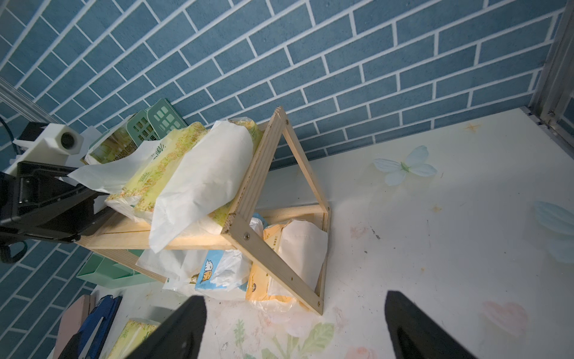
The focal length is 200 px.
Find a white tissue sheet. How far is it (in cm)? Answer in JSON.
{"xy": [202, 186], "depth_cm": 16.2}
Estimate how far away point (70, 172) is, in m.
0.227
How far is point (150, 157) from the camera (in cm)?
24.9
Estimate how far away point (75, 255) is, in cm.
66.1
